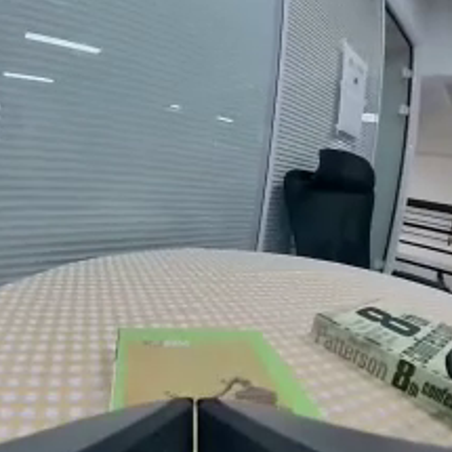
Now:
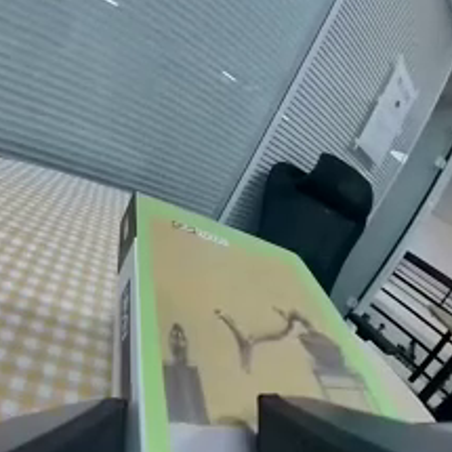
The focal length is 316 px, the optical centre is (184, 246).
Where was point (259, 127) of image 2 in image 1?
[263, 149]
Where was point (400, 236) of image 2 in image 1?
[397, 188]
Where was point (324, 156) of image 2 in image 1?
[322, 153]
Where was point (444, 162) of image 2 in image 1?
[407, 108]
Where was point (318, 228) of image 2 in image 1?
[336, 214]
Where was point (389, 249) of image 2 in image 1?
[393, 203]
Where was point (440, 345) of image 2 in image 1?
out of view
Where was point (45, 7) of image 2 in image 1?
[70, 114]
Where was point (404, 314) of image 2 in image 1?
[426, 253]
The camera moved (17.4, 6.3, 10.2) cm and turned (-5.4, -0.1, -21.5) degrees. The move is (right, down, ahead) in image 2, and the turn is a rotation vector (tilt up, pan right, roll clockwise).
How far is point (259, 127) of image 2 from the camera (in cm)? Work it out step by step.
Same point in image 1: (263, 149)
Lens distortion: too large to triangulate
Estimated depth ≈ 99.9 cm
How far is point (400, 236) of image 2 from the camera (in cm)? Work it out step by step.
Same point in image 1: (397, 188)
Lens distortion: too large to triangulate
Estimated depth ≈ 234.6 cm
